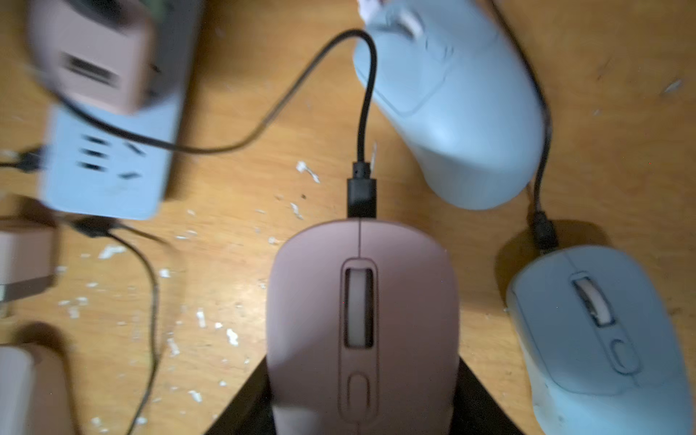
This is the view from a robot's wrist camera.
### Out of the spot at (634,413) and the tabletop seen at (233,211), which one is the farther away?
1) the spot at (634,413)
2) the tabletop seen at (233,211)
2

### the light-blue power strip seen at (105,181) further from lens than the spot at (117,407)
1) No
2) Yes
1

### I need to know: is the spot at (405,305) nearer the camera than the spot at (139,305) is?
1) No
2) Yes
2

